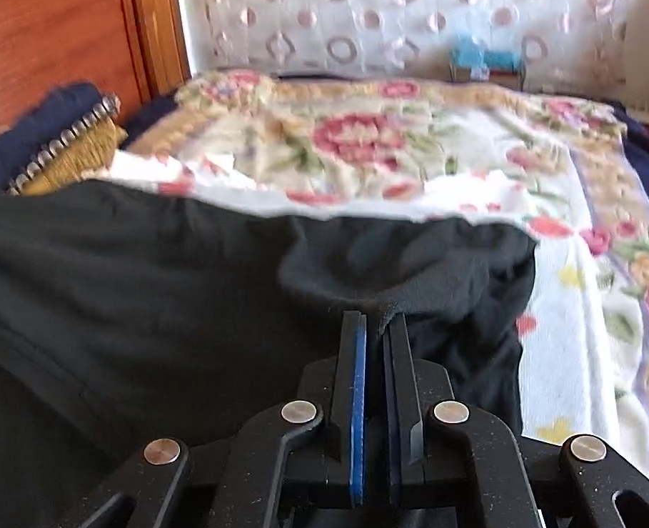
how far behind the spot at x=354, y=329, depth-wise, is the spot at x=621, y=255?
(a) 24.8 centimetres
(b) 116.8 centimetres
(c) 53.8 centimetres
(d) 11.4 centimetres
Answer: c
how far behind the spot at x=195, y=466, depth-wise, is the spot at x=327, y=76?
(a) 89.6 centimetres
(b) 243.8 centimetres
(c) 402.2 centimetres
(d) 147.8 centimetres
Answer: d
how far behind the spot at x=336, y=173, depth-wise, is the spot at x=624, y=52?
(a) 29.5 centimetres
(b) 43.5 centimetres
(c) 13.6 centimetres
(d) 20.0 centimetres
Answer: b
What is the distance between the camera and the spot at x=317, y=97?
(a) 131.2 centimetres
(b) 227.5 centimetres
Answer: a
